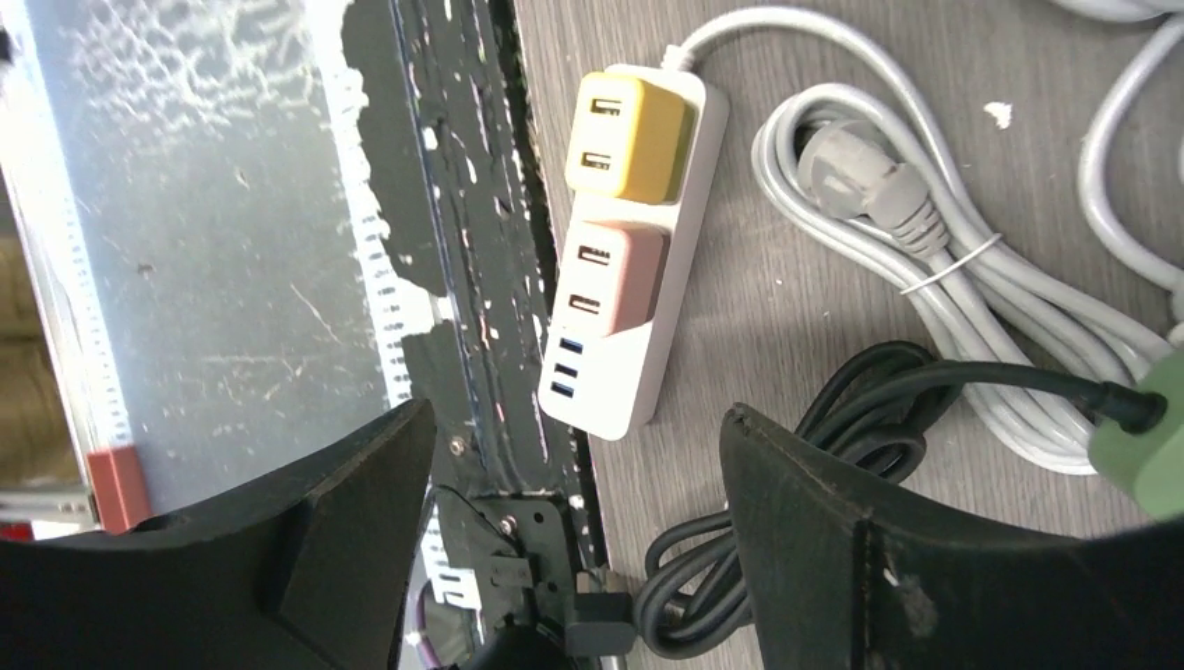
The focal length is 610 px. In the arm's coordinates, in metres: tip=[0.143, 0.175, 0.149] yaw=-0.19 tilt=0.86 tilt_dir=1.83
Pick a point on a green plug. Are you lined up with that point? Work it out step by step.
Green plug: pixel (1137, 461)
Spot straight below the gripper: (715, 347)
Gap right in the picture: about 0.133 m
Gap up in the picture: about -0.016 m
Picture right, in the arm's axes = (cos(yaw), sin(yaw)) = (cos(-0.19), sin(-0.19)) = (0.982, -0.189)
Picture up, in the arm's axes = (-sin(yaw), cos(yaw)) = (0.189, 0.982)
Move = gap right * picture right + gap up * picture up = 0.133 * (0.982, -0.189) + (-0.016) * (0.189, 0.982) = (0.128, -0.041) m
New position = tip + move = (0.143, 0.175) + (0.128, -0.041) = (0.271, 0.134) m
Distance to move = sqrt(0.128^2 + (-0.041)^2) = 0.134 m
Lined up (within 0.02 m)? 0.134 >= 0.02, so no
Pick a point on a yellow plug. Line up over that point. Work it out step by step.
Yellow plug: pixel (627, 152)
Spot straight below the gripper: (715, 347)
Gap right in the picture: about -0.012 m
Gap up in the picture: about 0.075 m
Picture right, in the arm's axes = (cos(yaw), sin(yaw)) = (cos(-0.19), sin(-0.19)) = (0.982, -0.189)
Picture up, in the arm's axes = (-sin(yaw), cos(yaw)) = (0.189, 0.982)
Move = gap right * picture right + gap up * picture up = -0.012 * (0.982, -0.189) + 0.075 * (0.189, 0.982) = (0.002, 0.076) m
New position = tip + move = (0.143, 0.175) + (0.002, 0.076) = (0.145, 0.251) m
Distance to move = sqrt(0.002^2 + 0.076^2) = 0.076 m
Lined up before the move (within 0.02 m)? 0.076 >= 0.02, so no
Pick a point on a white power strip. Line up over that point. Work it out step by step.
White power strip: pixel (602, 401)
Spot straight below the gripper: (715, 347)
Gap right in the picture: about -0.044 m
Gap up in the picture: about -0.024 m
Picture right, in the arm's axes = (cos(yaw), sin(yaw)) = (cos(-0.19), sin(-0.19)) = (0.982, -0.189)
Picture up, in the arm's axes = (-sin(yaw), cos(yaw)) = (0.189, 0.982)
Move = gap right * picture right + gap up * picture up = -0.044 * (0.982, -0.189) + (-0.024) * (0.189, 0.982) = (-0.048, -0.015) m
New position = tip + move = (0.143, 0.175) + (-0.048, -0.015) = (0.095, 0.160) m
Distance to move = sqrt((-0.048)^2 + (-0.015)^2) = 0.050 m
Lined up before the move (within 0.02 m)? 0.050 >= 0.02, so no
